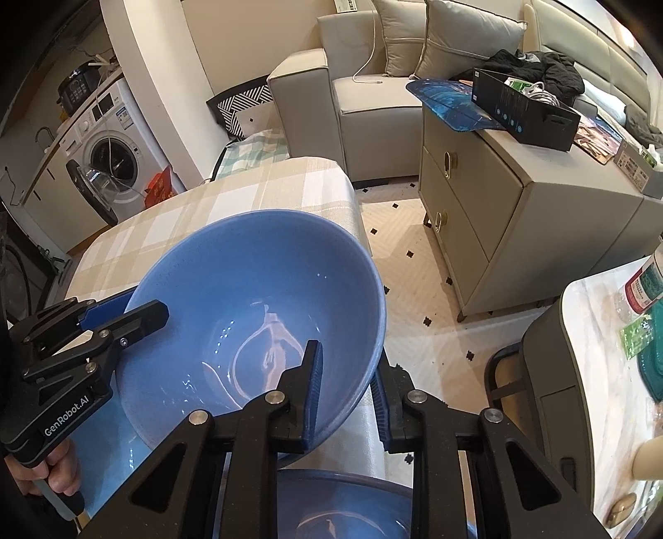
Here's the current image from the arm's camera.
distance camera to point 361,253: 13.9 cm
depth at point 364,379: 9.4 cm
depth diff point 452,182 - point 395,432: 39.6 cm
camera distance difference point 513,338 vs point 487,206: 24.2 cm
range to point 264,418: 6.7 cm
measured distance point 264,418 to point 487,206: 40.9 cm
